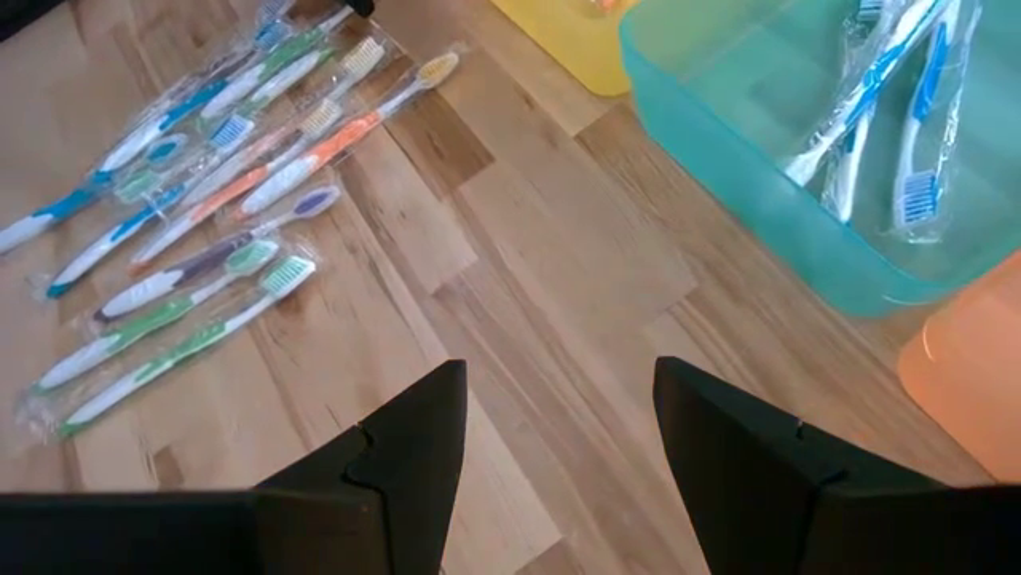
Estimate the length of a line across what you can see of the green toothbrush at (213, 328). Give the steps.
Actual size ≈ 18.5 cm
Edges: (63, 437), (308, 261)
Size in the image = √((308 − 63)² + (437 − 261)²) = 302 px
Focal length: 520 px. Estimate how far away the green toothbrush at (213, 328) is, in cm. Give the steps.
Distance from the camera = focal length × actual size / size in the image = 520 × 18.5 / 302 = 31.9 cm
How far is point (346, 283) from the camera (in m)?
0.31
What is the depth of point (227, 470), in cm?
28.1
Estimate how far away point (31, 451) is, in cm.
31.2
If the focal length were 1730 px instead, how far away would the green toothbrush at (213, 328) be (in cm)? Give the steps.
Distance from the camera = focal length × actual size / size in the image = 1730 × 18.5 / 302 = 106.0 cm
